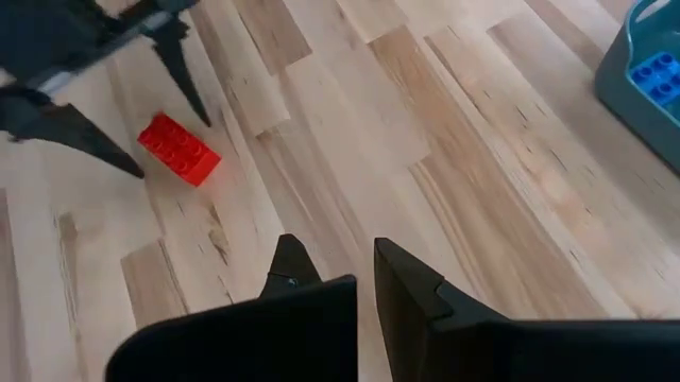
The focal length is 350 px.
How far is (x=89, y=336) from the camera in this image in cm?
26.0

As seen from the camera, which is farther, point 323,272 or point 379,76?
point 379,76

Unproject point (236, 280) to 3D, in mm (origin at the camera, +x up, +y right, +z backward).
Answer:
(-66, -82, -256)

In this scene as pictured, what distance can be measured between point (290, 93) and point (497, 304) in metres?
0.229

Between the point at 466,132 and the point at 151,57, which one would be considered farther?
the point at 151,57

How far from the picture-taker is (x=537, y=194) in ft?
0.796

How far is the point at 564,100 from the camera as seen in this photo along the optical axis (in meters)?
0.260

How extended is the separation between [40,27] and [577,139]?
33.6 cm

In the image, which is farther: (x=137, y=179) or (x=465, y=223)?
(x=137, y=179)

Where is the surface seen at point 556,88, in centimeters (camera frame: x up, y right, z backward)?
(8.0, 16.1, -26.4)

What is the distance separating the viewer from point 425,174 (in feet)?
0.851

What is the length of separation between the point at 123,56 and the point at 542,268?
1.361 ft

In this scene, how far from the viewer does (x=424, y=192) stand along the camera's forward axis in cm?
25.5

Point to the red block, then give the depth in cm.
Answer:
(177, 149), 27.4 cm

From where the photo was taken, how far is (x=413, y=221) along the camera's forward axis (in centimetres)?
25.0

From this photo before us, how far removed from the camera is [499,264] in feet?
0.763

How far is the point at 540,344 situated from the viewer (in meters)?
0.034

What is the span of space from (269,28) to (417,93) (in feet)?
0.514
